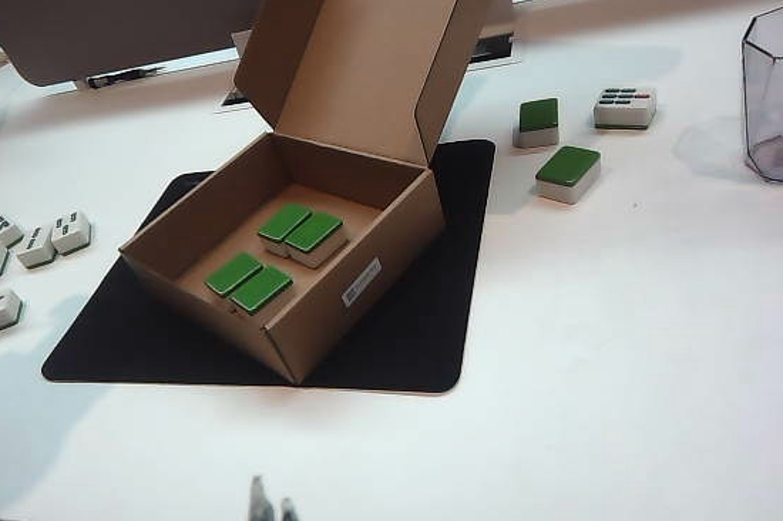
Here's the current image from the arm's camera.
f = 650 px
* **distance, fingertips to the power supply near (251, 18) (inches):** not in the image
